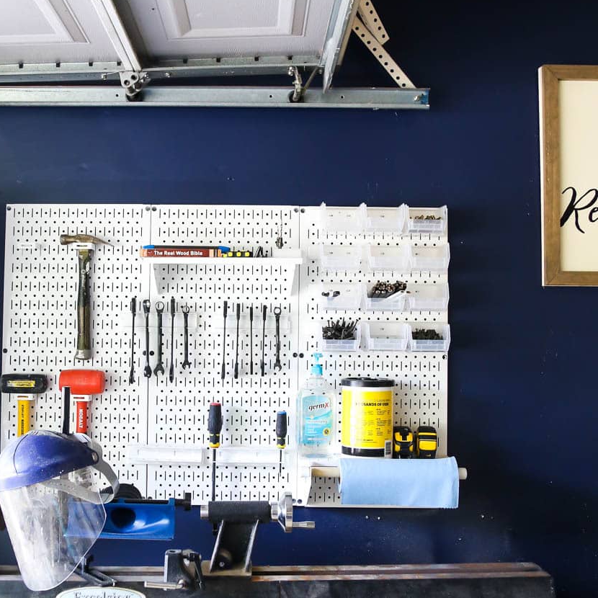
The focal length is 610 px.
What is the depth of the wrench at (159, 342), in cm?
191.4
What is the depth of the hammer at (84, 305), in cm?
190.8
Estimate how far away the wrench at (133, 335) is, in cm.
192.3
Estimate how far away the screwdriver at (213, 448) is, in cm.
182.0
